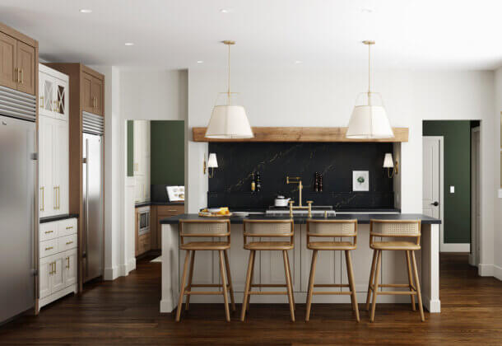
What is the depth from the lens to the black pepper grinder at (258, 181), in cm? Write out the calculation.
Opposite edges: (257, 172), (259, 191)
Real span parallel to the image plane: about 28.0 cm
Span in pixels = sqrt((259 - 257)^2 + (191 - 172)^2) = 19 px
Focal length: about 470 px
Distance from the camera = focal length * real span / span in pixels = 470 * 28.0 / 19 = 692.6 cm
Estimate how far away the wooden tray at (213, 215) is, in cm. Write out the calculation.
Opposite edges: (198, 214), (231, 215)
Real span parallel to the image plane: about 35.1 cm
Span in pixels = sqrt((231 - 198)^2 + (215 - 214)^2) = 33 px
Distance from the camera = focal length * real span / span in pixels = 470 * 35.1 / 33 = 499.9 cm
